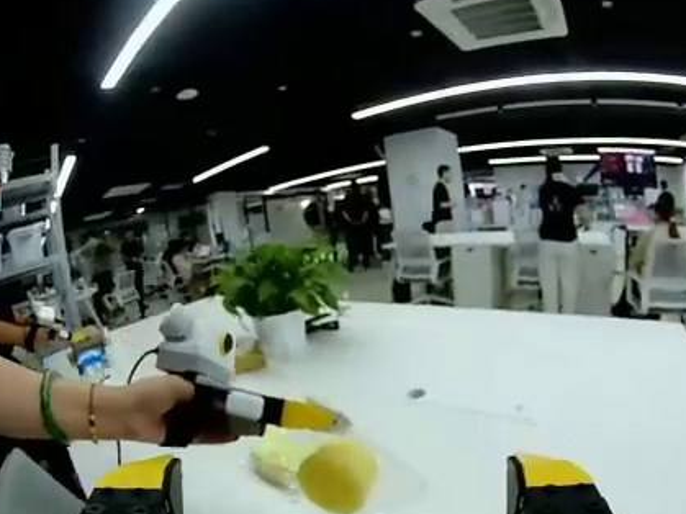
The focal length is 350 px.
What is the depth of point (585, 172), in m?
4.91
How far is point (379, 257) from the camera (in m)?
5.30
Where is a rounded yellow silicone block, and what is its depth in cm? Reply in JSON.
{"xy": [338, 475], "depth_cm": 29.0}
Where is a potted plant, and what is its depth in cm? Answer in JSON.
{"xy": [280, 284], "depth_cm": 89.0}
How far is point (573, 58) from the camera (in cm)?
226.9
